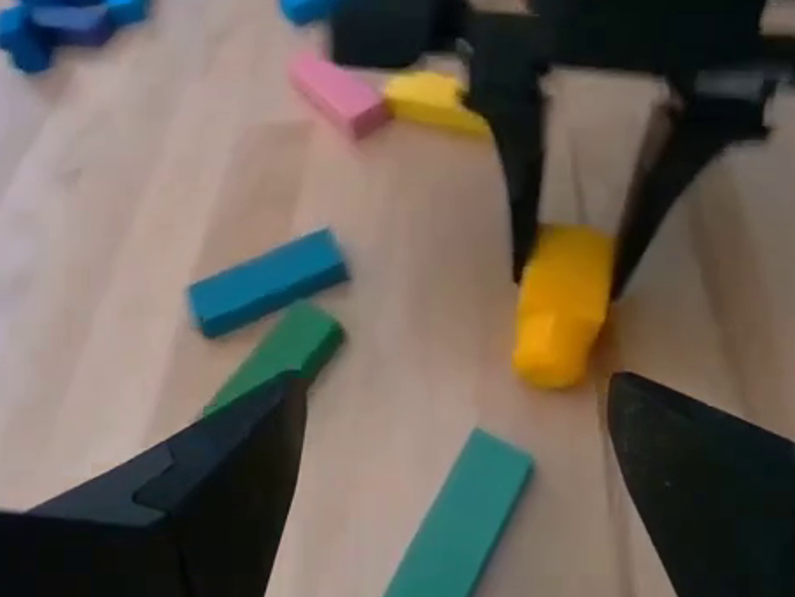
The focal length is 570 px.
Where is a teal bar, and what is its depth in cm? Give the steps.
Position in the image: (452, 522)
Endpoints: (424, 519), (492, 555)
Span in the image = √((492 − 424)² + (555 − 519)²) = 77 px
Real span ≈ 2.5 cm
Distance from the camera = focal length × real span / span in the image = 570 × 2.5 / 77 = 18.5 cm
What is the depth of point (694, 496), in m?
0.079
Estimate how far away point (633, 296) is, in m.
0.238
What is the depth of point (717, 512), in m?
0.074
